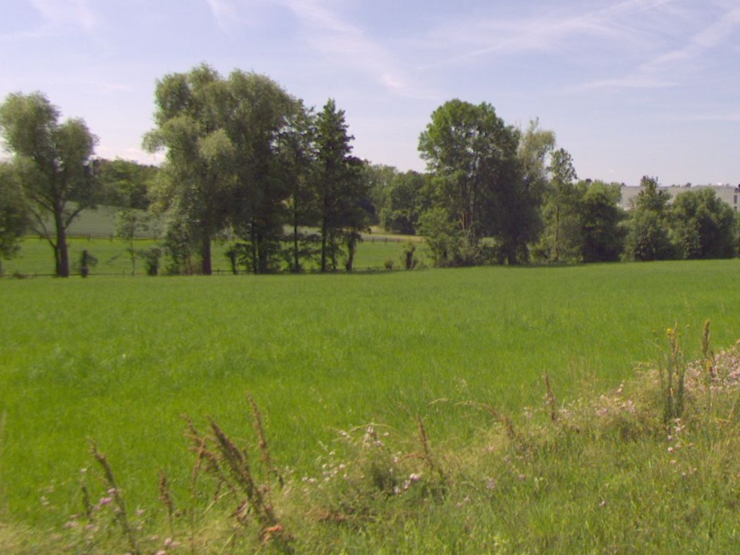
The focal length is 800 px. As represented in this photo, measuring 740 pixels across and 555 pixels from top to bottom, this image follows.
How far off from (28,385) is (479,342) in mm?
7846

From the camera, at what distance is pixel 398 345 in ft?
48.2

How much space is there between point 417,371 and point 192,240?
64.4 m

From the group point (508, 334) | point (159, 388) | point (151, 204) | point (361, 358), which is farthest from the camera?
point (151, 204)

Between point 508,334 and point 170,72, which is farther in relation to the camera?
point 170,72

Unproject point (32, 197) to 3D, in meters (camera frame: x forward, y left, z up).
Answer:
(73.89, 29.04, 6.78)

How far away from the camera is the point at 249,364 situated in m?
13.0

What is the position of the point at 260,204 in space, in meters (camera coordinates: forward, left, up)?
(78.66, 10.23, 6.80)

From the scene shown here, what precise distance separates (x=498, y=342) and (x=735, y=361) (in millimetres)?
6546

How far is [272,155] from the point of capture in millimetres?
77780

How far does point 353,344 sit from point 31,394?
19.6 ft

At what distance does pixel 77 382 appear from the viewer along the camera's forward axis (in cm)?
1120

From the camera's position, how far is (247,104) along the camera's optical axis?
75317 mm

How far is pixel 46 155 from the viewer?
235 ft

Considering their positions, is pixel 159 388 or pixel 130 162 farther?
pixel 130 162

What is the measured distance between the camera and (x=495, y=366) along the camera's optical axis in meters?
12.5

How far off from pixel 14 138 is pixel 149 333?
188 ft

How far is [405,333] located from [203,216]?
2377 inches

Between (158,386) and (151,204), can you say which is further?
(151,204)

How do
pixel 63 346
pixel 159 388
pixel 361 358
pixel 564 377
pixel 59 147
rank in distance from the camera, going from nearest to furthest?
pixel 159 388 → pixel 564 377 → pixel 361 358 → pixel 63 346 → pixel 59 147

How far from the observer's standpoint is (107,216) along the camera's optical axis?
225 ft

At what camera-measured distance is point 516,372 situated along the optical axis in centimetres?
1202

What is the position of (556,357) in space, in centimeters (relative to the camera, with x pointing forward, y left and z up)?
(1339, -319, -132)
